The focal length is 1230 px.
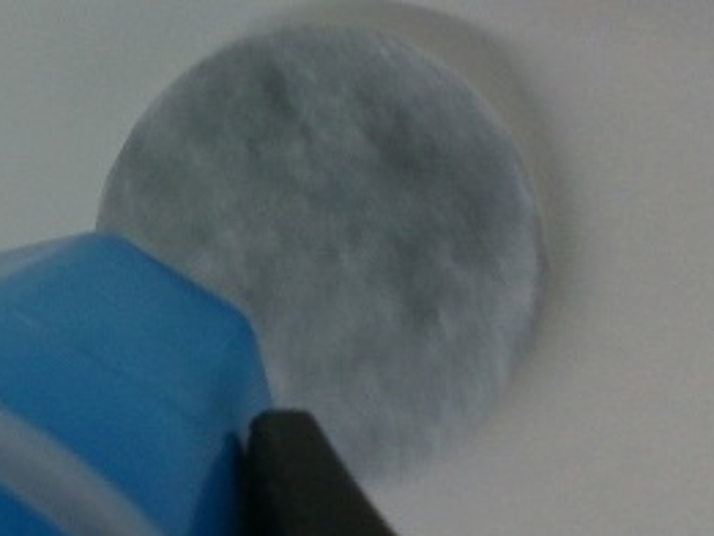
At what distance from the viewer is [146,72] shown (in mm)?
261

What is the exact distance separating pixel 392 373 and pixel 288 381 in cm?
2.0

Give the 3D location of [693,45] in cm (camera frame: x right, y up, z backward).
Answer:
(6.1, 4.1, -24.0)

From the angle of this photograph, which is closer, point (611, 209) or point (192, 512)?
point (192, 512)

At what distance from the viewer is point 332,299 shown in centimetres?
24.6

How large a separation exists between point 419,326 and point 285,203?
3.6cm

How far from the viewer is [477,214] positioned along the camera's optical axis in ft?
0.796

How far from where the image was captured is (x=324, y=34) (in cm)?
24.9

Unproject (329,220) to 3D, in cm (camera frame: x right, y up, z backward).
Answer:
(-0.5, 0.9, -24.7)

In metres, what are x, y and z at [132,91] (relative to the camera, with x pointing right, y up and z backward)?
(-0.048, 0.038, -0.261)

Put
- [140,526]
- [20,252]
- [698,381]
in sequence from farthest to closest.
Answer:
[20,252] > [698,381] > [140,526]

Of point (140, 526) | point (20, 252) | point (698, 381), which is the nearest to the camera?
point (140, 526)

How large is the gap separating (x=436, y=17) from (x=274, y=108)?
0.119 feet

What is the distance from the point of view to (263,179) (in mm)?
249

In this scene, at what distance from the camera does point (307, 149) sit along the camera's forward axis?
24.8 centimetres

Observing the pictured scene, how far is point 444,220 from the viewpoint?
0.798ft

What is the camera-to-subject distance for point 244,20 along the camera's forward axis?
0.257 metres

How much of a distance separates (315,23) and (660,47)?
65 millimetres

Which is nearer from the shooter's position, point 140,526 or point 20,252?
point 140,526

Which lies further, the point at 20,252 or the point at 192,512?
the point at 20,252

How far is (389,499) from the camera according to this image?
0.246 m

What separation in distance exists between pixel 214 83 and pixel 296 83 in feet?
0.057

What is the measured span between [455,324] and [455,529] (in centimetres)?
3.9
